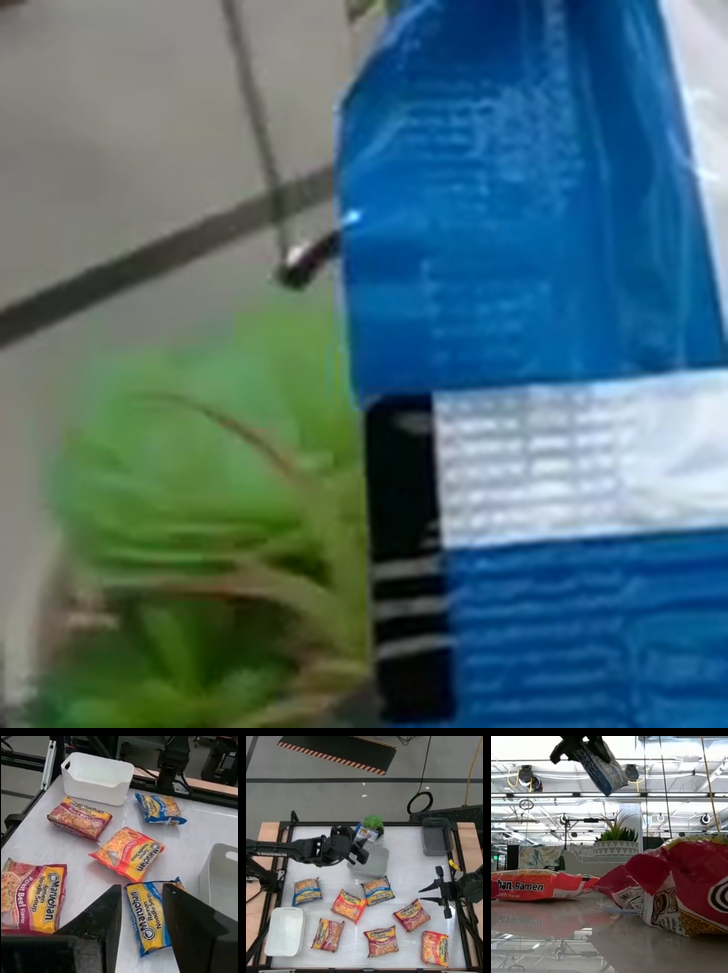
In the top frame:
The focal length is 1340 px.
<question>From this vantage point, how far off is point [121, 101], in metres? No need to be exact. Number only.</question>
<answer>2.28</answer>
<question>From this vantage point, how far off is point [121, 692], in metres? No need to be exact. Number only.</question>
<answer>0.29</answer>
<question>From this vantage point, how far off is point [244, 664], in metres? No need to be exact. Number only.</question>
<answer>0.28</answer>
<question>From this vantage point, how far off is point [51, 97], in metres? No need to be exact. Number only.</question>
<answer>2.30</answer>
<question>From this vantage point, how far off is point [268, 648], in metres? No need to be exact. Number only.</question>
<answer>0.28</answer>
